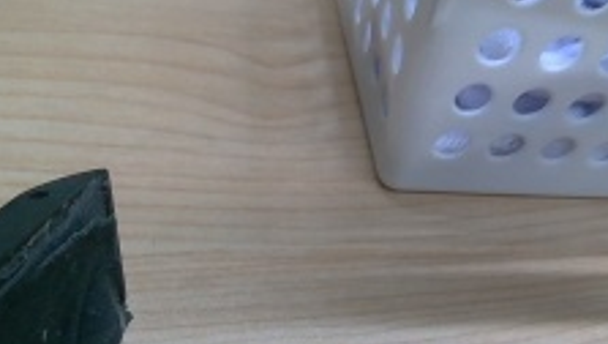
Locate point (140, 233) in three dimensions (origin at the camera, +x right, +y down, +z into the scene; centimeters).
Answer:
(-3.7, 1.4, 14.0)

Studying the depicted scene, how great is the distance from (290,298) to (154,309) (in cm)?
2.9

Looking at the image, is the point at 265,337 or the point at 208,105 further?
the point at 208,105

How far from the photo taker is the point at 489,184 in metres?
0.16

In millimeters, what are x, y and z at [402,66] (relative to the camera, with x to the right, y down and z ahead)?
(23, -24, 137)

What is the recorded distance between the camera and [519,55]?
0.407 feet

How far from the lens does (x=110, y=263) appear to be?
8.8cm

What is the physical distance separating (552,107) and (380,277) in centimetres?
5.7

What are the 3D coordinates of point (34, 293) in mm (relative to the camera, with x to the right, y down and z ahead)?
(-31, 14, 70)

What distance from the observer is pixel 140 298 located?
0.13 metres

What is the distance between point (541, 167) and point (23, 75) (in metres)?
0.14

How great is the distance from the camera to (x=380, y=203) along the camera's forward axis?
0.513 ft

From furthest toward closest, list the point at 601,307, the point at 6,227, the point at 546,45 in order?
the point at 601,307
the point at 546,45
the point at 6,227

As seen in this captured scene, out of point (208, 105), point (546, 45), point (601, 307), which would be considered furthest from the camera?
point (208, 105)

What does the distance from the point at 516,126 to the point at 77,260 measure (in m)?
0.10

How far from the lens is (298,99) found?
0.18 metres

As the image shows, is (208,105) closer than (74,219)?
No

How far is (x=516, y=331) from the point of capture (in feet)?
0.44

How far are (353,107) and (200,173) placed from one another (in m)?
0.05

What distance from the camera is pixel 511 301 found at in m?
0.14

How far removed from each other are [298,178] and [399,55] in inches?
1.67

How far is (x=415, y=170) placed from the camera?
153mm

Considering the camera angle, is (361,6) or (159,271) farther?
(361,6)
